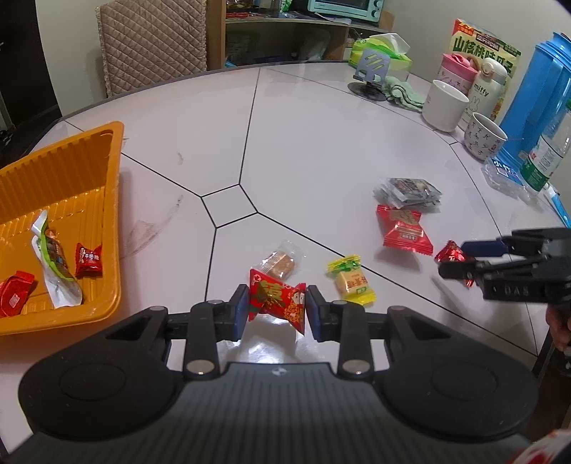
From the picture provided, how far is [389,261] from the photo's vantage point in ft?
0.810

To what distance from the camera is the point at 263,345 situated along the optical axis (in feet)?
0.622

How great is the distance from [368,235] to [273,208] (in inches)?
4.02

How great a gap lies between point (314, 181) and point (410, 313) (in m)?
0.233

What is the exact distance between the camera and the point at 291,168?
12.37 inches

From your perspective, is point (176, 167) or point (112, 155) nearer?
point (112, 155)

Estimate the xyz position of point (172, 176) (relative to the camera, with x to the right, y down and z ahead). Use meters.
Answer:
(-0.122, -0.057, 0.289)

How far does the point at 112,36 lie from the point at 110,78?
0.177 metres

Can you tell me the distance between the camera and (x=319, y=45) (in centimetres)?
108.2

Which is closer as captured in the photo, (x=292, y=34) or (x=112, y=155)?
(x=112, y=155)

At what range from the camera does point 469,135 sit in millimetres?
393

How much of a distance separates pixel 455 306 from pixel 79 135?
1.448 ft

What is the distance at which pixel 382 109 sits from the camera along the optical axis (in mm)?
455

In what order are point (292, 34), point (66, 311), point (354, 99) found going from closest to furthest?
1. point (66, 311)
2. point (354, 99)
3. point (292, 34)

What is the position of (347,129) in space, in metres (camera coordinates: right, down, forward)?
(0.108, -0.151, 0.387)

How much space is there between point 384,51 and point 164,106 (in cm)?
50.9

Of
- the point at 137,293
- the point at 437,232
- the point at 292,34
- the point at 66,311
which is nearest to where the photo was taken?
the point at 66,311

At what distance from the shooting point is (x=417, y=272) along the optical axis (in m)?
0.242

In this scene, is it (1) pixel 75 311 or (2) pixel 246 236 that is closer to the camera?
(1) pixel 75 311

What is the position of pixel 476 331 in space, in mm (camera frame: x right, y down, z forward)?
(206, 110, 202)

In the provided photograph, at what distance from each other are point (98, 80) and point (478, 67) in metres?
1.487

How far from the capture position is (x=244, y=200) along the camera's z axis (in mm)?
276

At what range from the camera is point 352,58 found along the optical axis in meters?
0.586
